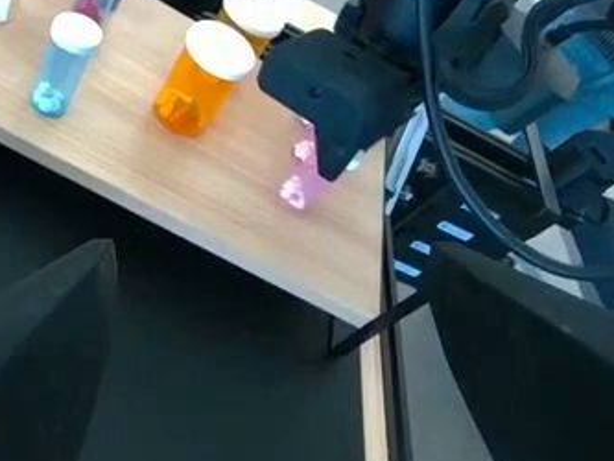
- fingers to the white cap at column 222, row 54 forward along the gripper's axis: 27 cm
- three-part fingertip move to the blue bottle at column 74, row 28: left by 9 cm, up by 1 cm, forward by 23 cm
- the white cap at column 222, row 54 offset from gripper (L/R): left by 1 cm
